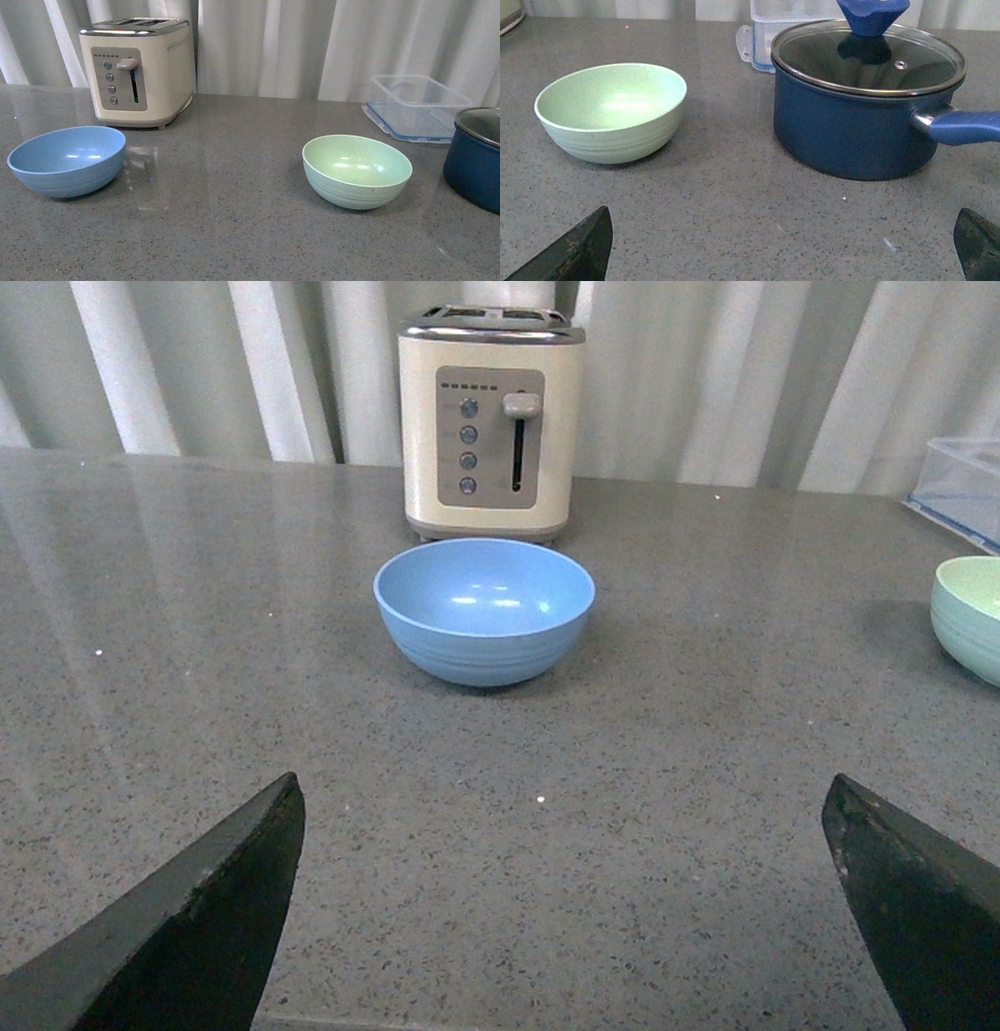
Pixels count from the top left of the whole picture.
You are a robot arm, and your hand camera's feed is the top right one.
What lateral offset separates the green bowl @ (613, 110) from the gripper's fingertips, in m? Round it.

0.14 meters left, more or less.

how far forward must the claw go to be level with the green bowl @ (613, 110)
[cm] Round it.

Still 30 centimeters.

